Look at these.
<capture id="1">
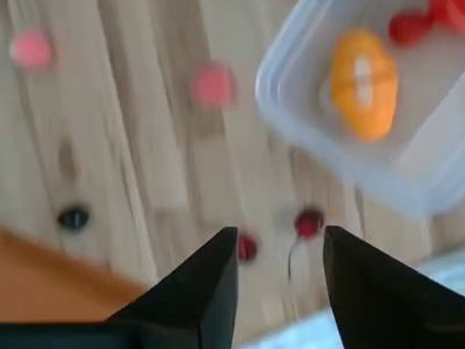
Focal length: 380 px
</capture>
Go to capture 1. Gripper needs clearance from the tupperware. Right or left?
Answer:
Left
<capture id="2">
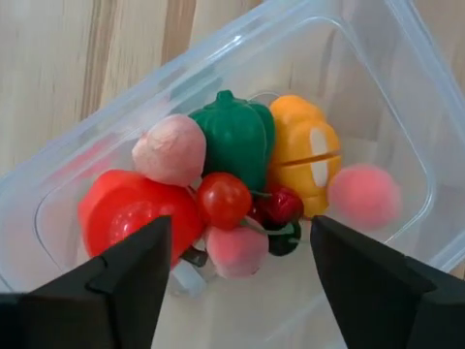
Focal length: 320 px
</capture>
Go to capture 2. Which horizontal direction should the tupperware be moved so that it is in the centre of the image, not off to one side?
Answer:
Left
